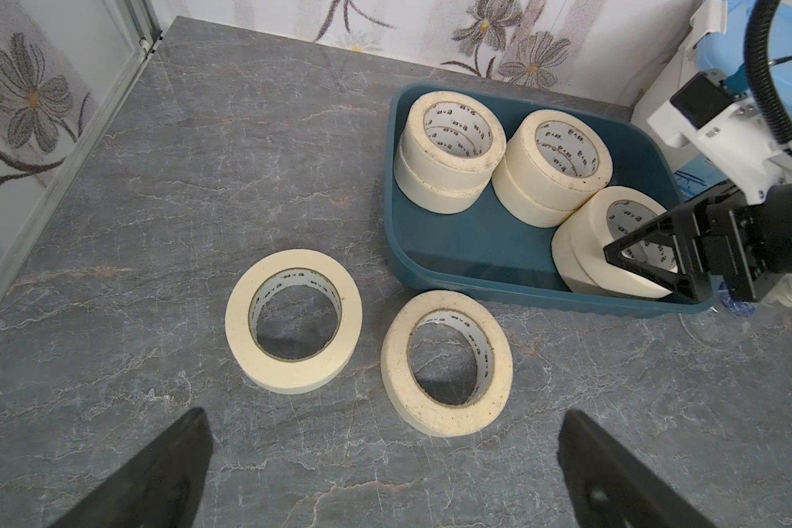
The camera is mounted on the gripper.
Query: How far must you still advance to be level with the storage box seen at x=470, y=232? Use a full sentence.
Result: Along the gripper's pointing direction, the storage box seen at x=470, y=232 lies ahead of the fingertips by 315 millimetres.
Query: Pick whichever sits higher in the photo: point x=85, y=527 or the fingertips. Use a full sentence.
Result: In the photo, the fingertips appear higher than point x=85, y=527.
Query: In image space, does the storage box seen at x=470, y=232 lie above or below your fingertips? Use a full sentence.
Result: The storage box seen at x=470, y=232 appears above the fingertips in the photo.
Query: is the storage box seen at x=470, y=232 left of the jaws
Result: no
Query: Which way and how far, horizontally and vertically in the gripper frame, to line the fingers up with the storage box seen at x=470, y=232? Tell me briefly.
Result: You'd move 107 millimetres right and 111 millimetres down.
